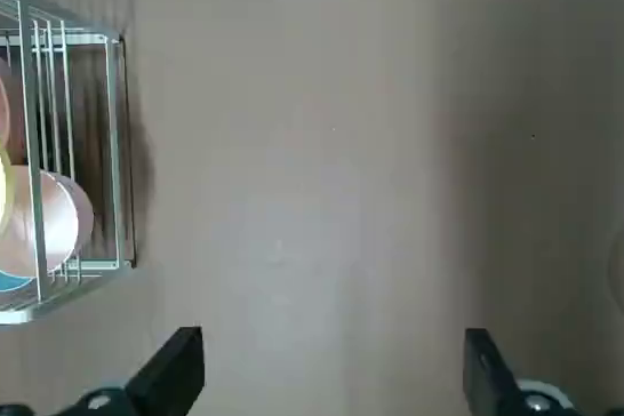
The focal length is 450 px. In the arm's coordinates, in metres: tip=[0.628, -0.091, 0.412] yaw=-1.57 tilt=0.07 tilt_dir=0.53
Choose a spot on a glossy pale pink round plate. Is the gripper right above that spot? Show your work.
Glossy pale pink round plate: pixel (66, 228)
Spot straight below the gripper: (370, 210)
Gap right in the picture ≈ -0.315 m
Gap up in the picture ≈ -0.006 m
Picture right, in the arm's axes = (cos(yaw), sin(yaw)) = (cos(-1.57), sin(-1.57)) = (0.001, -1.000)
Picture up, in the arm's axes = (-sin(yaw), cos(yaw)) = (1.000, 0.001)
Move = gap right × picture right + gap up × picture up = -0.315 × (0.001, -1.000) + (-0.006) × (1.000, 0.001) = (-0.006, 0.315) m
Goal = tip + move = (0.628, -0.091) + (-0.006, 0.315) = (0.622, 0.224) m
Length of the move = √((-0.006)² + 0.315²) = 0.315 m
Lined up (within 0.02 m)? 0.315 ≥ 0.02, so no
